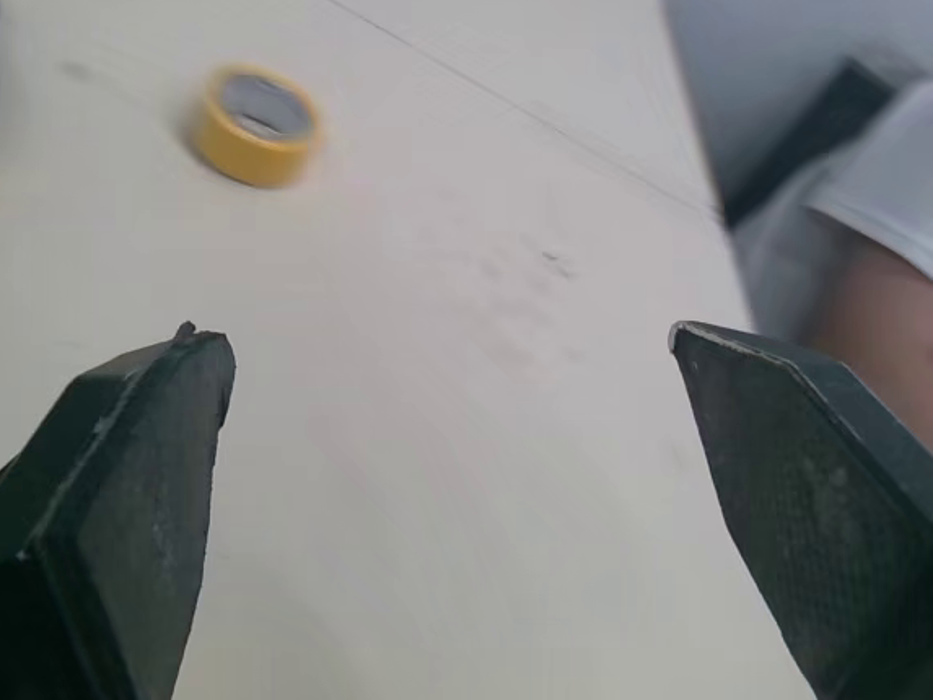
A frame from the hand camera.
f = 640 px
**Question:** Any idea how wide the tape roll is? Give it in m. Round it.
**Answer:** 0.04 meters

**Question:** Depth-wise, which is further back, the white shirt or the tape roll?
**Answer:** The white shirt

